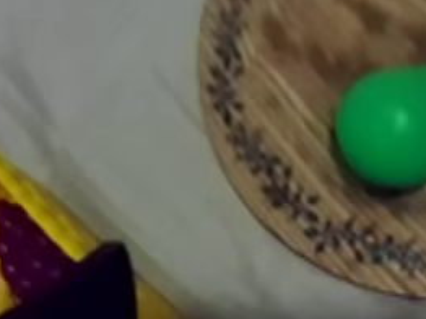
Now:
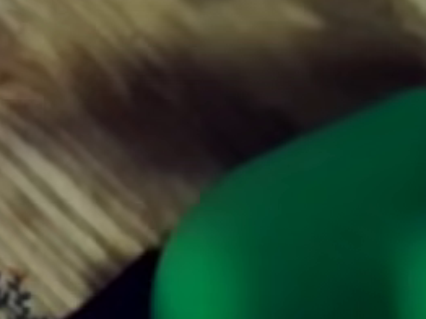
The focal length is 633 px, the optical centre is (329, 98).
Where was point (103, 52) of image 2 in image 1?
[325, 46]
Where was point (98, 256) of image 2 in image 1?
[300, 128]
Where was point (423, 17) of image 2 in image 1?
out of view
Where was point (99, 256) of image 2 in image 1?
[301, 128]
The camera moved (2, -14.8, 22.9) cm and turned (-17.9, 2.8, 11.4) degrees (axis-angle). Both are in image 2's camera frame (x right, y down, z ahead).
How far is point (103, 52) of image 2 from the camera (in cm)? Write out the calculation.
Same point in image 1: (325, 46)
Lens distortion: too large to triangulate
Estimated depth ≈ 16.3 cm
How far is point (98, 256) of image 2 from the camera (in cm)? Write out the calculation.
Same point in image 1: (300, 128)
Lens distortion: too large to triangulate
Estimated depth ≈ 17.0 cm
